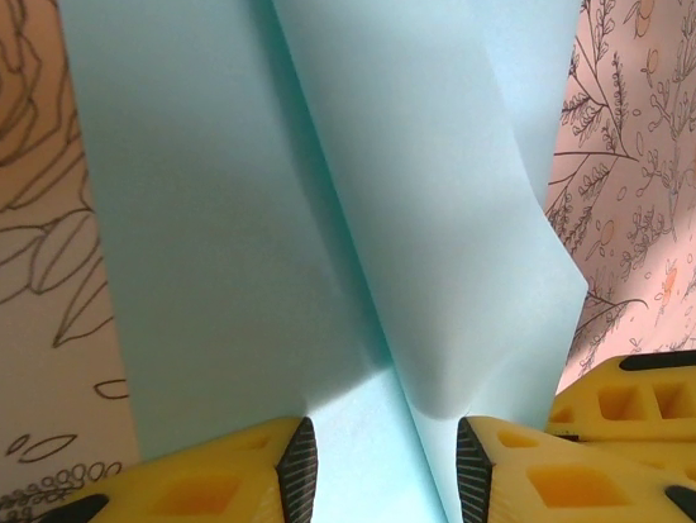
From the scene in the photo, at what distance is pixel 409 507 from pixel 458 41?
11.2cm

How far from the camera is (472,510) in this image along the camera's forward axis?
8.2 cm

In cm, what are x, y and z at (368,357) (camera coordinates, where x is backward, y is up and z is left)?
(-10.1, -2.0, -0.4)

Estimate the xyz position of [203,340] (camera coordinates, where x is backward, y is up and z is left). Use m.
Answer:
(-0.075, -0.012, 0.022)

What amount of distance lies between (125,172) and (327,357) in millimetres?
49

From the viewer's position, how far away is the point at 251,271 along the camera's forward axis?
7.7cm

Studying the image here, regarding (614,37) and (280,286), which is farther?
(614,37)

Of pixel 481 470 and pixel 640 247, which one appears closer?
pixel 481 470

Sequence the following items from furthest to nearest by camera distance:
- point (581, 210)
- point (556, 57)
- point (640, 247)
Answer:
point (640, 247), point (581, 210), point (556, 57)

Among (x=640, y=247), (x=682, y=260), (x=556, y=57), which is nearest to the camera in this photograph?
(x=556, y=57)

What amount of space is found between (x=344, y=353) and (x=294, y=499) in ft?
0.090

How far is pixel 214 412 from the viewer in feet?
0.264

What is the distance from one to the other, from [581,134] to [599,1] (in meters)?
0.033

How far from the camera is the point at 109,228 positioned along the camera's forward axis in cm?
6.2

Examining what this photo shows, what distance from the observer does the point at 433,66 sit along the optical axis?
0.272 ft

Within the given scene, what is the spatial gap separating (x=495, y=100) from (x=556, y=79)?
32mm

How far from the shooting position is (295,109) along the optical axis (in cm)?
7.4

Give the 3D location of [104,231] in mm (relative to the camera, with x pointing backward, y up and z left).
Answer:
(-62, 4, 30)

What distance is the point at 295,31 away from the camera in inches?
2.67

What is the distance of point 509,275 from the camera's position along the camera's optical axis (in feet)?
0.324

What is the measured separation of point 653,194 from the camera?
18.0 centimetres

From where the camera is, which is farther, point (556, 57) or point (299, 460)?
point (556, 57)

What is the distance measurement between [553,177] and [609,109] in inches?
1.23
